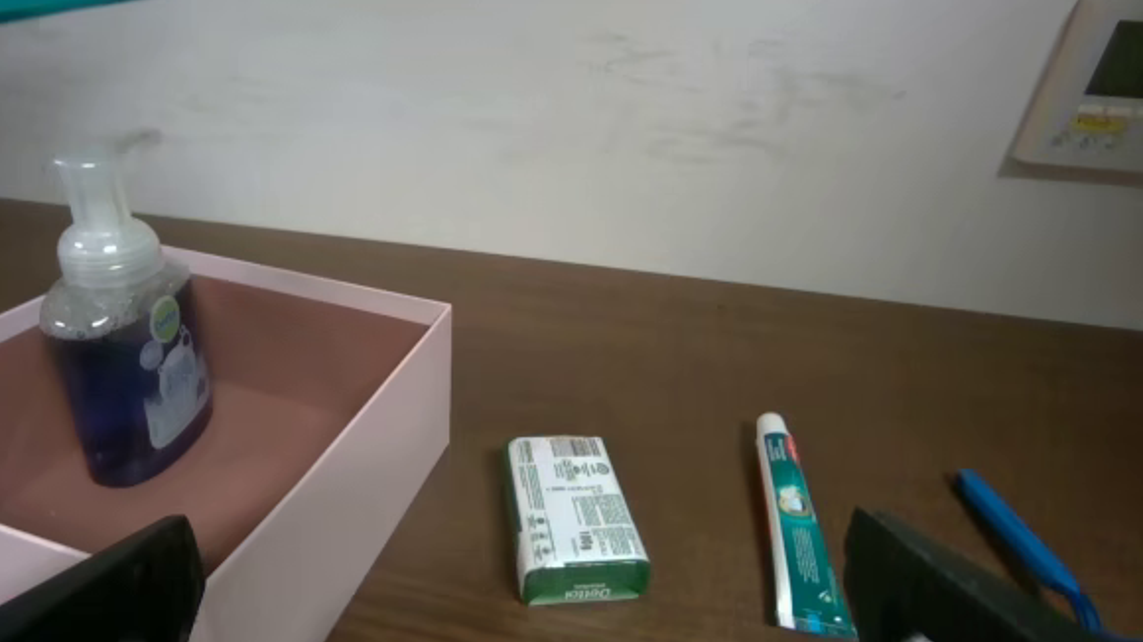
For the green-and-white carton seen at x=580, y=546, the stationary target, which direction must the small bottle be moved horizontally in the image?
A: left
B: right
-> B
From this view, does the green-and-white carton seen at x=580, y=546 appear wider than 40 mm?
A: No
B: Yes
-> B
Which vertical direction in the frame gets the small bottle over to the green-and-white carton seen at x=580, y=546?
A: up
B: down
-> B
